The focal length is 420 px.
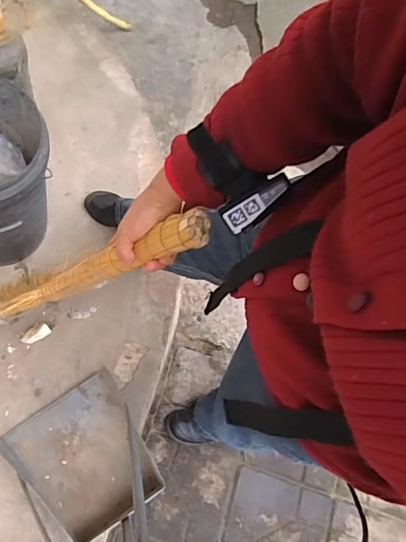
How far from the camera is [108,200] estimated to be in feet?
3.894

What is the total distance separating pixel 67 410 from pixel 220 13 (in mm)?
1788

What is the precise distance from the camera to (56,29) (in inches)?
58.01

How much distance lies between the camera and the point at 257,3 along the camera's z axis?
203.5 centimetres

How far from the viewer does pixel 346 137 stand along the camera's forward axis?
0.403 metres

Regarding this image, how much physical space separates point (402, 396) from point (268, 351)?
168 mm

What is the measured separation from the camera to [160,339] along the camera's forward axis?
44.11 inches

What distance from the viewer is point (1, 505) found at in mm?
869

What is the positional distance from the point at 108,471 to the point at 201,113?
4.356 feet

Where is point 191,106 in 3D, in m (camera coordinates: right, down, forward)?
(-0.078, -0.612, 1.700)

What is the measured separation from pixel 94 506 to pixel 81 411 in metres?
0.214

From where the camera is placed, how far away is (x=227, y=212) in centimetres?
44.7

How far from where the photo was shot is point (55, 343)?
1034 millimetres

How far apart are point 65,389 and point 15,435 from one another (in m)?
0.163

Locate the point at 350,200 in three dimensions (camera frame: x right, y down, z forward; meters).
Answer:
(0.080, -0.039, 0.283)

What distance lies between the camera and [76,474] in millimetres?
921

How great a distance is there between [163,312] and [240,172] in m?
0.756

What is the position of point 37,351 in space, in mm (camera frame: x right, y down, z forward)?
(-434, 212, 1012)
